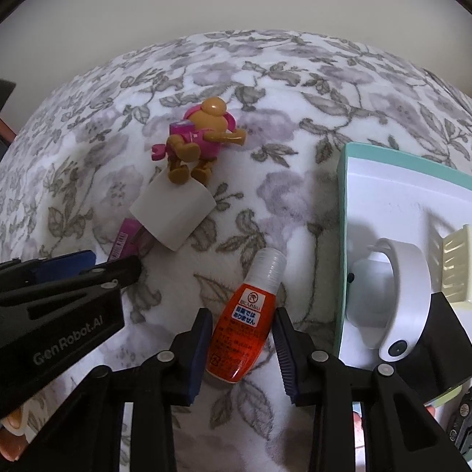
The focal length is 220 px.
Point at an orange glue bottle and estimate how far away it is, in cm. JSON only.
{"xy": [243, 328], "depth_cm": 10.9}
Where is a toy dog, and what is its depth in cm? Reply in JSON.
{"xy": [196, 138], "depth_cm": 12.1}
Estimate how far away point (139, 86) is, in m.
0.223
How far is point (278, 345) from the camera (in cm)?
10.2
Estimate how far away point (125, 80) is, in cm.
24.3
